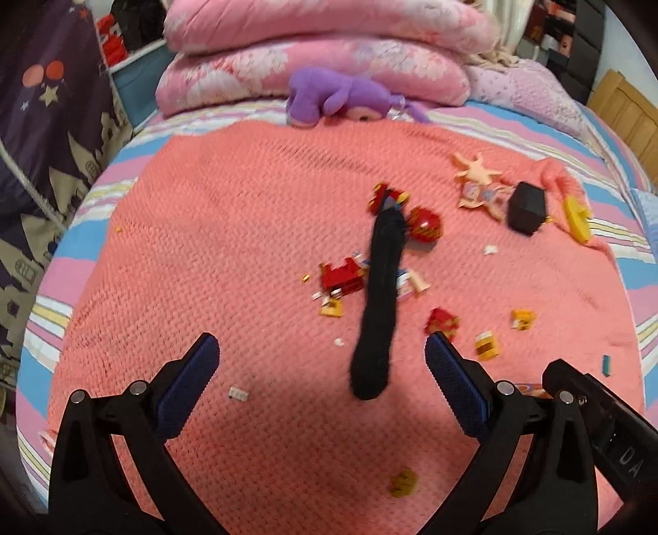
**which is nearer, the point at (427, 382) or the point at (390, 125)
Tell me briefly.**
The closer one is the point at (427, 382).

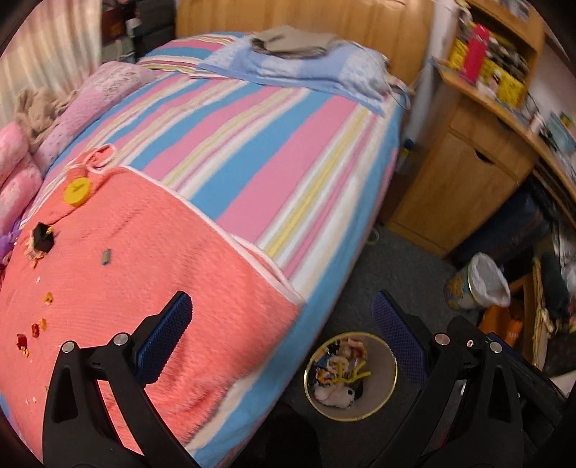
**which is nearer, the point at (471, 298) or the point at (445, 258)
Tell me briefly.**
The closer one is the point at (471, 298).

